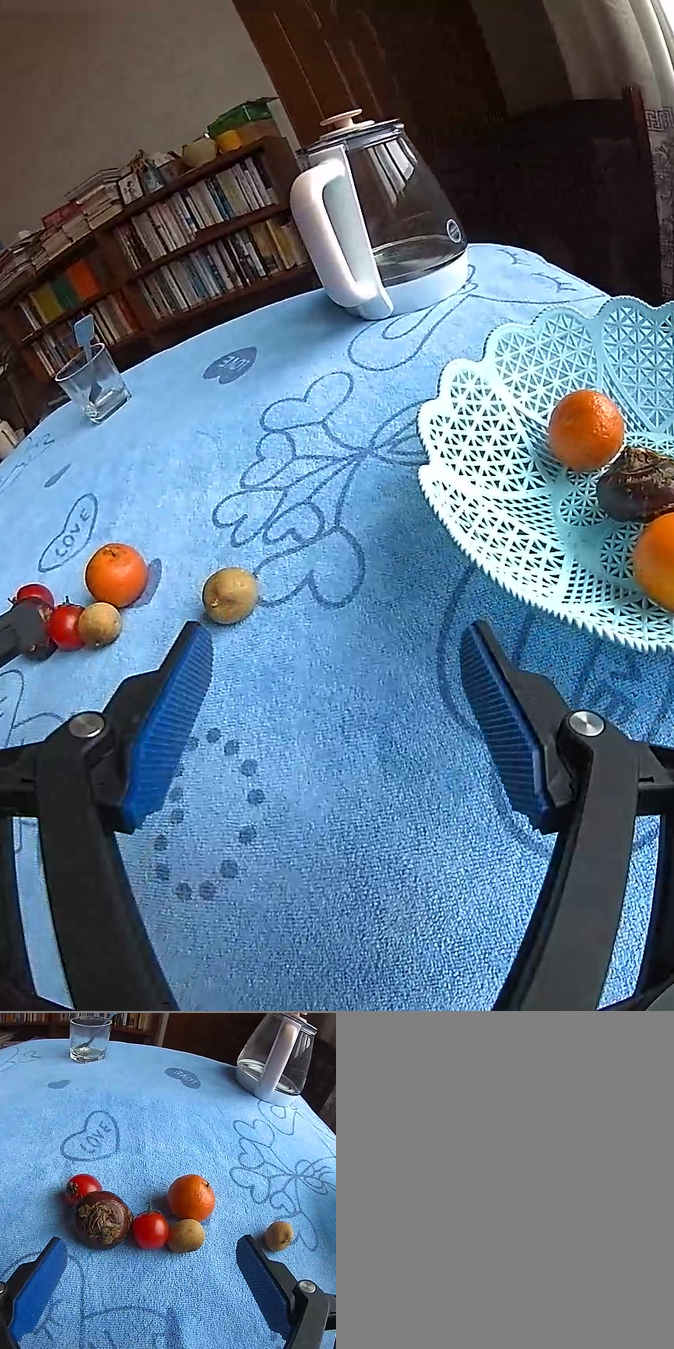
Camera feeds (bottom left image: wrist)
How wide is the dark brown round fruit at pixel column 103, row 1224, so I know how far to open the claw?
approximately 3.9 cm
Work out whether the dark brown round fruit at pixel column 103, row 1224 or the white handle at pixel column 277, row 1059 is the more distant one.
the white handle
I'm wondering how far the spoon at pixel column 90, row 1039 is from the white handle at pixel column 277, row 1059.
approximately 31.5 cm
